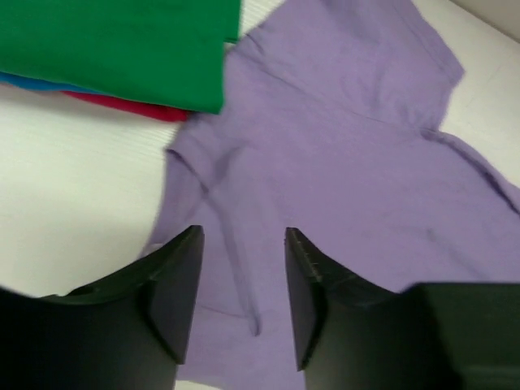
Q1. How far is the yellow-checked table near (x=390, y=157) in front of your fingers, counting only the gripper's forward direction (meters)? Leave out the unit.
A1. Not in view

Q2. how far do I still have to push forward to be even with the cloth near (x=349, y=146)
Report lengths in meters. Leave out the unit.
A2. 0.176

